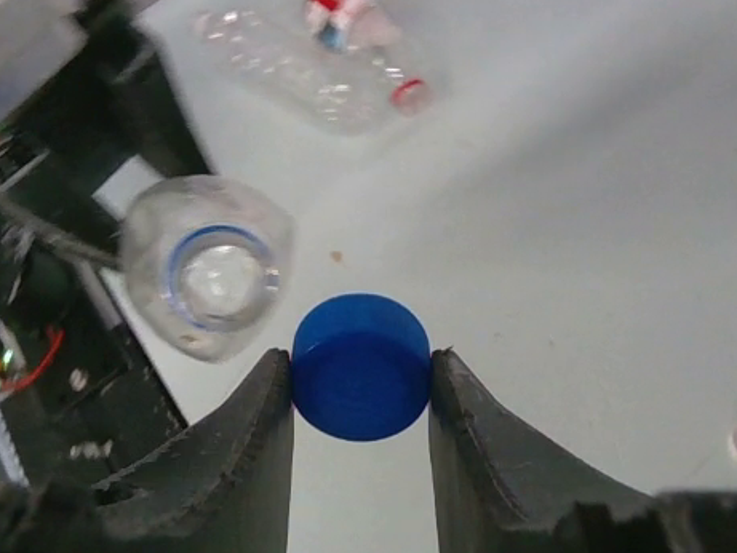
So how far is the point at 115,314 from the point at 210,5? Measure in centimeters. Estimated: 34 cm.
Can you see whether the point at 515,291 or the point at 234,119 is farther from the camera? The point at 234,119 lies farther out.
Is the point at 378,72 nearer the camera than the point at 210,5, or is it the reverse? The point at 378,72 is nearer.
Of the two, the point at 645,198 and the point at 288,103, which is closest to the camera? The point at 645,198 is nearer the lens.
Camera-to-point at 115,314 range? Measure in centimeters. I'd say 57 cm.
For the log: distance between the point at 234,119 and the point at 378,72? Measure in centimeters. approx 14 cm
